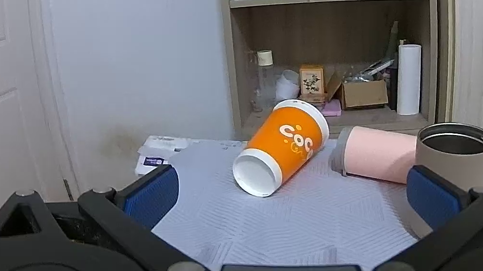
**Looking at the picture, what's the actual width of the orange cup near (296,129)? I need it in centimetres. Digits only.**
7.1

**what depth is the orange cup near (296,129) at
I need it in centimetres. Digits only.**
45.4

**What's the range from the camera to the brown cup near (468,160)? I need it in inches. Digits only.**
10.4

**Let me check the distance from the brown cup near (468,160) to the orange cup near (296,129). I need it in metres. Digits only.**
0.235

